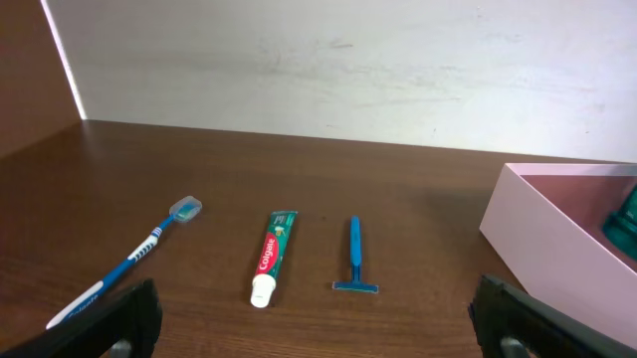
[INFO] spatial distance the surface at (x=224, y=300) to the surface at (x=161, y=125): 47.8 cm
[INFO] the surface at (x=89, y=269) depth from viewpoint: 31.4 cm
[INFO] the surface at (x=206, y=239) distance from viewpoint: 36.2 cm
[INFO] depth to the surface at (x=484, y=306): 8.9 cm
